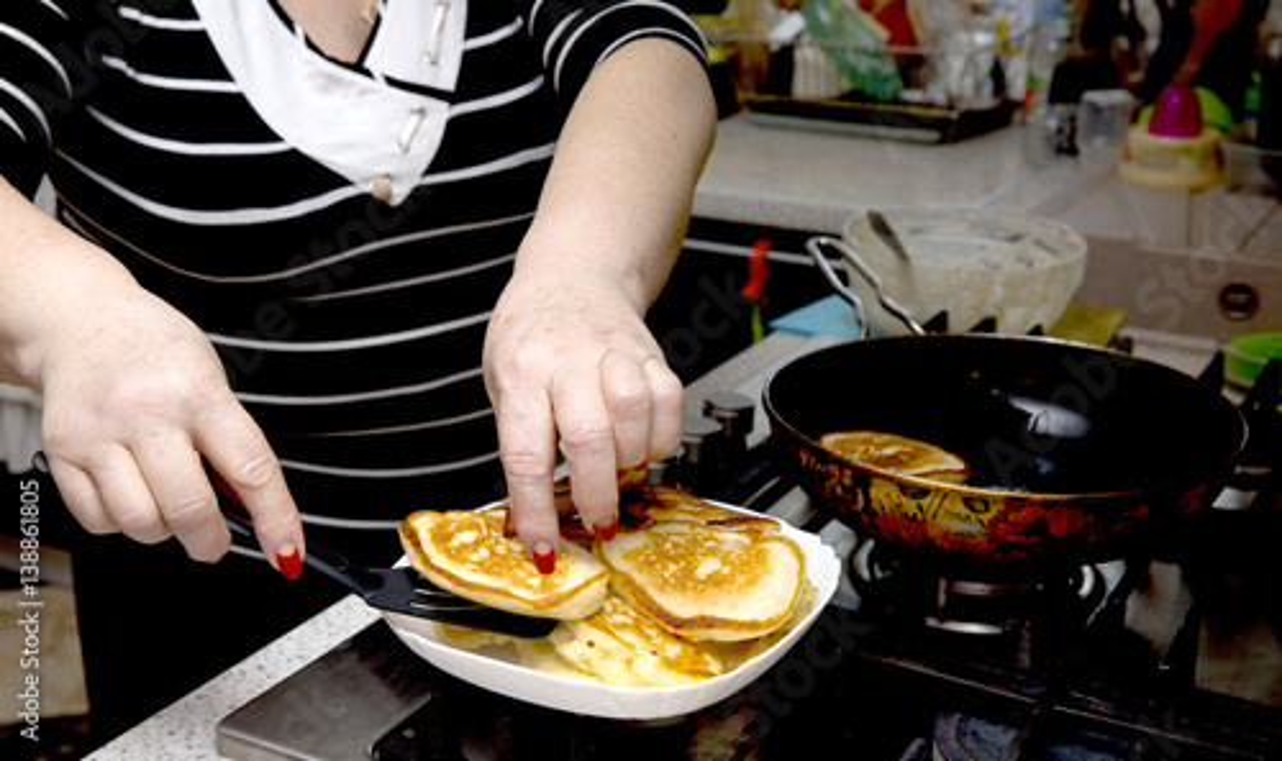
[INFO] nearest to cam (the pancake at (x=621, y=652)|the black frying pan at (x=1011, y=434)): the pancake
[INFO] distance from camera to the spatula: 93.6 cm
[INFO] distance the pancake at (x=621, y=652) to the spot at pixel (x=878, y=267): 69.7 cm
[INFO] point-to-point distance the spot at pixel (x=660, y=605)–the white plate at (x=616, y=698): 7.4 cm
